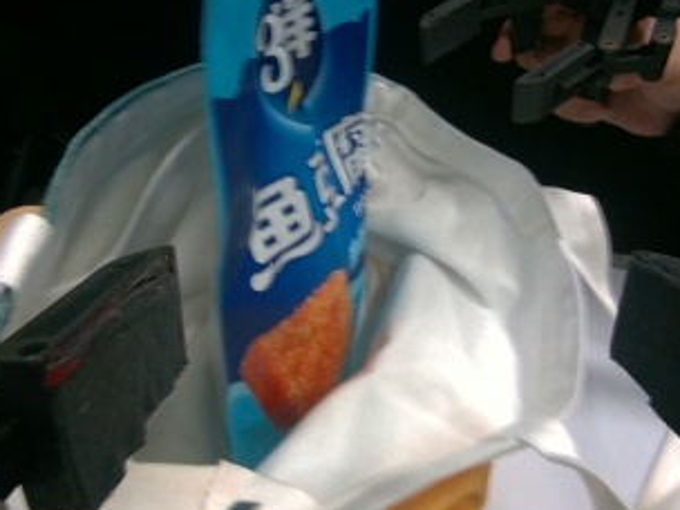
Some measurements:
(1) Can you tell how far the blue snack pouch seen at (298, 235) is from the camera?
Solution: 8 in
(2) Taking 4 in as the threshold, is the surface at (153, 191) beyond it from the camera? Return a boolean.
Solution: true
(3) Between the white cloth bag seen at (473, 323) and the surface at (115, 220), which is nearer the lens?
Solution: the surface at (115, 220)
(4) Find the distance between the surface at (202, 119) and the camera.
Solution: 10 in
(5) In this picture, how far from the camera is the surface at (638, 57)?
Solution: 9 in
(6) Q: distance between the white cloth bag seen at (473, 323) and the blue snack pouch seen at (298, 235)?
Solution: 5 in
